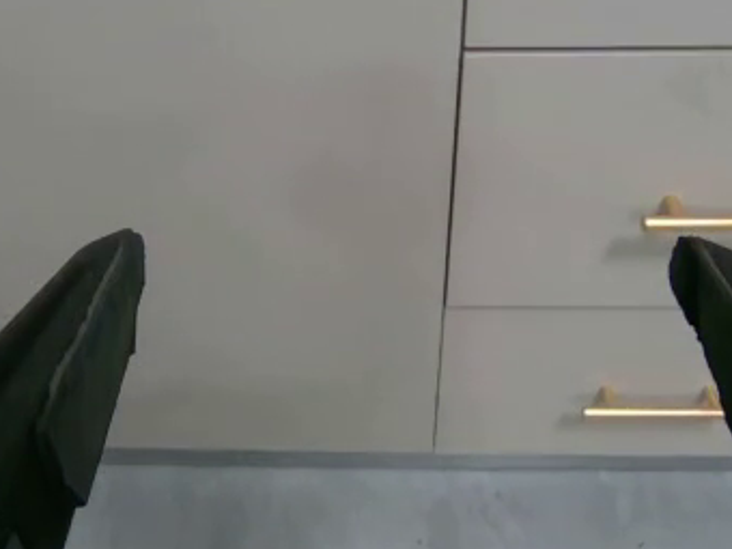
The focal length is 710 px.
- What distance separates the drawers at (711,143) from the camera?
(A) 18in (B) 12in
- A
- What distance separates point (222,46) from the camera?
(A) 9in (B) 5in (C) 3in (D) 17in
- D
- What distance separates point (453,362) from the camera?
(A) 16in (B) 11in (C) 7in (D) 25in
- D
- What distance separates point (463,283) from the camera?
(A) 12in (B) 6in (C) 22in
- C
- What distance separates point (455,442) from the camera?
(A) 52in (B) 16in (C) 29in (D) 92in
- C
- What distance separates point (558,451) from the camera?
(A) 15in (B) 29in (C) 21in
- B
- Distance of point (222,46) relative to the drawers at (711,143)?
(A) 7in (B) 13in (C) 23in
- B
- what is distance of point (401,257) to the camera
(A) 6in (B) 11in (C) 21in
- C
